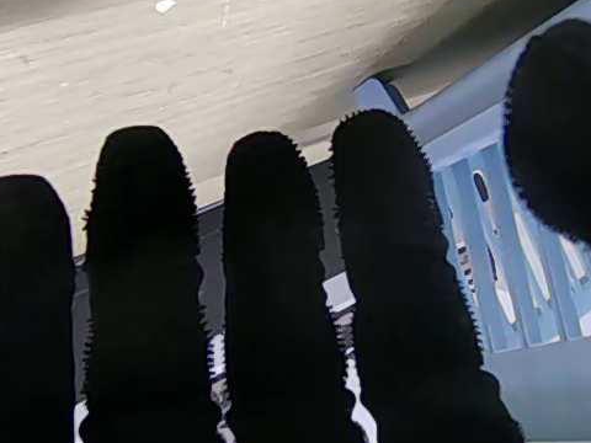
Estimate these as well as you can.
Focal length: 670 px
depth of the spot at pixel <557, 422> = 260 millimetres
lens-to-spot at pixel <517, 262> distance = 278 millimetres
depth to the spot at pixel <387, 26> = 299 millimetres
d(the spot at pixel <517, 262>, the spot at pixel <128, 25>) = 180 millimetres
